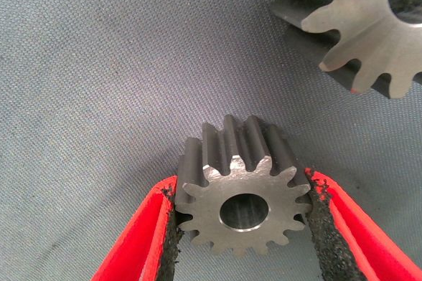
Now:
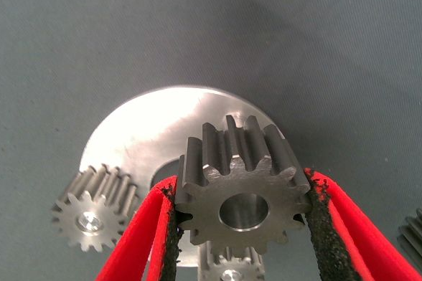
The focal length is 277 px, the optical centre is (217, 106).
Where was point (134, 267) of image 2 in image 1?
on the gripper
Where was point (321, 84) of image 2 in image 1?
out of view
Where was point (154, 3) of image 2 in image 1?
out of view
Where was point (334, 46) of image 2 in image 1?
out of view
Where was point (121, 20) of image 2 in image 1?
out of view
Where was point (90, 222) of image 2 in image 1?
out of view
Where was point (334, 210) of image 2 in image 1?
on the gripper
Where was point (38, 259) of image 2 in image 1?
out of view
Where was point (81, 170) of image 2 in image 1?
out of view
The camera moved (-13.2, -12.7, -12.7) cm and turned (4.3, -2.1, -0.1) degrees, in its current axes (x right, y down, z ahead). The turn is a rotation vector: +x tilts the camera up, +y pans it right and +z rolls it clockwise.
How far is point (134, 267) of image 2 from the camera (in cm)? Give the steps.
Same point in image 1: it moves with the camera, so can't triangulate
Depth by eye ≈ 6.5 cm
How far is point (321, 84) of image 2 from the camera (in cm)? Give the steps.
Same point in image 1: out of view, so can't triangulate
Depth by eye ≈ 16.3 cm
